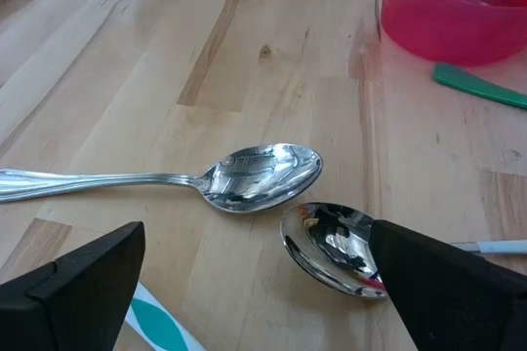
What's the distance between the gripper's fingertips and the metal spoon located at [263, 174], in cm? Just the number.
4.8

